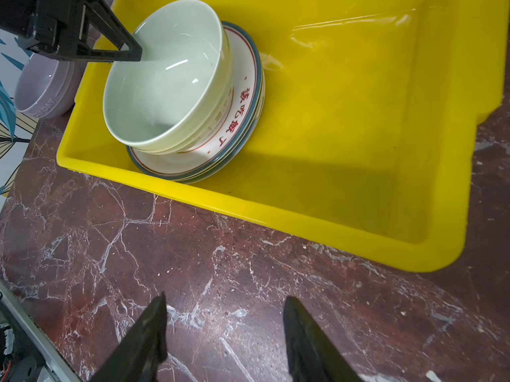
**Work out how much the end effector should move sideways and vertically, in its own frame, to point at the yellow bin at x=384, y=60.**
6.4 inches right; 3.4 inches up

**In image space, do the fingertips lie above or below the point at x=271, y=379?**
Above

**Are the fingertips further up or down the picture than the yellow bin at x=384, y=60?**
Down

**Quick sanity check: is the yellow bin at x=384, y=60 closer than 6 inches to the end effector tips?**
No

